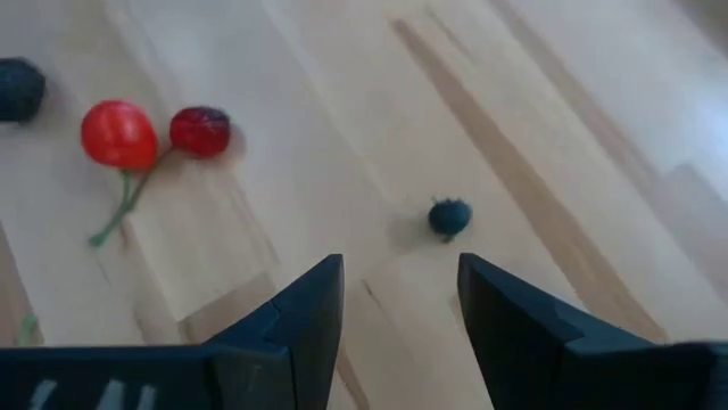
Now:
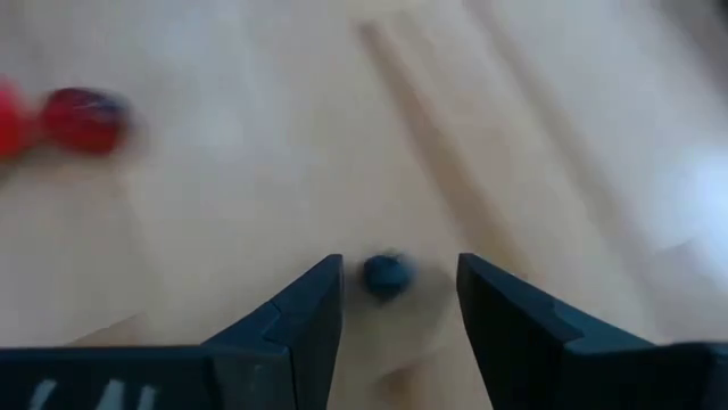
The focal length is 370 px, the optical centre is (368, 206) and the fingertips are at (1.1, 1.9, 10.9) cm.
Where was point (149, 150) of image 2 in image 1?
[248, 150]
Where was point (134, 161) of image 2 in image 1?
[239, 159]
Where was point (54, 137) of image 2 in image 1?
[179, 146]
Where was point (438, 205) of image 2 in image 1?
[482, 161]
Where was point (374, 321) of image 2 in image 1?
[444, 253]
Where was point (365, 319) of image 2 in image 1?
[436, 252]
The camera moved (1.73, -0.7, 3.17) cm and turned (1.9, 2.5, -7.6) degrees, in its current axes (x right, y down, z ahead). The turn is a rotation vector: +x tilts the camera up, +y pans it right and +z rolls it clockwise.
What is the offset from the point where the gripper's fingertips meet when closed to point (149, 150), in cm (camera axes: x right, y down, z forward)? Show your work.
Same point in image 1: (248, 150)
Lens distortion: small
Without the rotation = (248, 150) rotated by (-1.9, -2.5, 7.6) degrees = (238, 145)
Disparity in x = 238 - 149 = 89 px
Pixels from centre = 238 - 368 = -130 px
Depth = (focal length · move right - pixels from centre · move ahead) / disparity = (370 · 1.73 - (-130) · 3.17) / 89 = (640.1 - (-412.1)) / 89 = 1052.2 / 89 = 11.8 cm
Right of the camera = (x - centre x) · depth / focal length = (149 - 368) · 11.8 / 370 = -7.0 cm
Down from the camera = (y - centre y) · depth / focal length = (150 - 206) · 11.8 / 370 = -1.8 cm
From the fingertips = (right, down, depth) - fingertips = (-7.0, -1.8, 11.8) - (1.1, 1.9, 10.9) = (-8.1, -3.7, 0.9) cm
If I closed now, would that point be between the fingertips? no
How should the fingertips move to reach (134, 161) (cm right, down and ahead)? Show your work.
Same point in image 1: (239, 159)
Lens distortion: small
Without the rotation = (239, 159) rotated by (-1.9, -2.5, 7.6) degrees = (228, 153)
Disparity in x = 228 - 134 = 94 px
Pixels from centre = 228 - 368 = -140 px
Depth = (focal length · move right - pixels from centre · move ahead) / disparity = (370 · 1.73 - (-140) · 3.17) / 94 = (640.1 - (-443.8)) / 94 = 1083.9 / 94 = 11.5 cm
Right of the camera = (x - centre x) · depth / focal length = (134 - 368) · 11.5 / 370 = -7.3 cm
Down from the camera = (y - centre y) · depth / focal length = (161 - 206) · 11.5 / 370 = -1.4 cm
From the fingertips = (right, down, depth) - fingertips = (-7.3, -1.4, 11.5) - (1.1, 1.9, 10.9) = (-8.4, -3.3, 0.6) cm
If I closed now, would that point be between the fingertips? no
